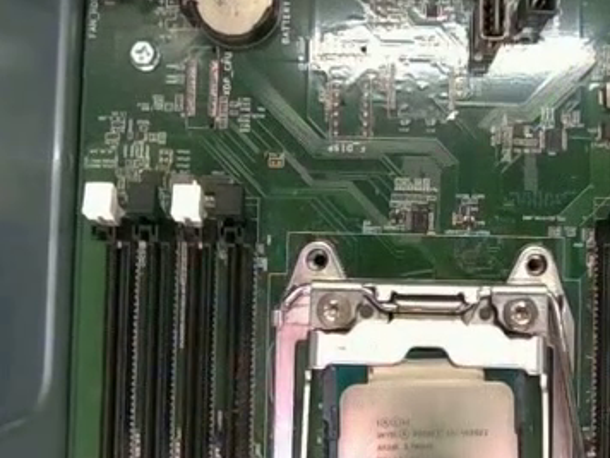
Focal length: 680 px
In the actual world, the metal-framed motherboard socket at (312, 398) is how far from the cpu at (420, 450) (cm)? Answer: 3.0
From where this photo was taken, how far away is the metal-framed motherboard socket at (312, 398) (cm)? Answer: 17.1
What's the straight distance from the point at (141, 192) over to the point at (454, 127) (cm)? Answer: 7.9
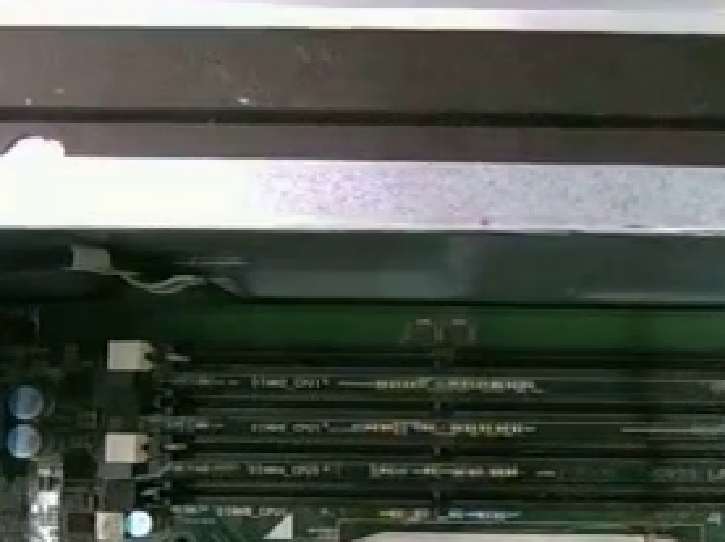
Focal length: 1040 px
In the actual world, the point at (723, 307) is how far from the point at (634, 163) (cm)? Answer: 15.7
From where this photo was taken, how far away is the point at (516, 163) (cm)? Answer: 9.6
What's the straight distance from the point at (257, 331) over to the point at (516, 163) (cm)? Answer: 15.6
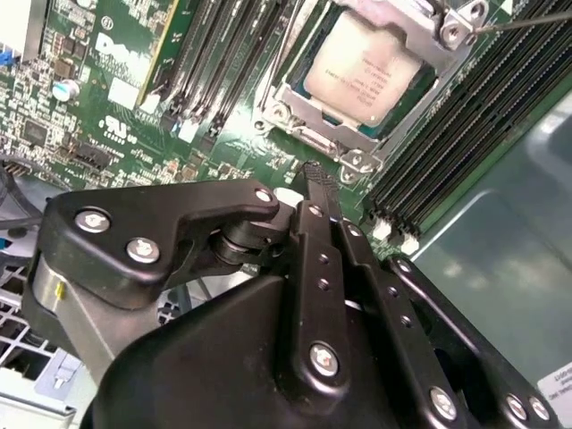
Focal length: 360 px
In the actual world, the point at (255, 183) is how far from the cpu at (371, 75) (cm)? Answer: 8.4
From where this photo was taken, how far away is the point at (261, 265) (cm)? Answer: 11.6
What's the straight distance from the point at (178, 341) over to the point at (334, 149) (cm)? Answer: 14.2
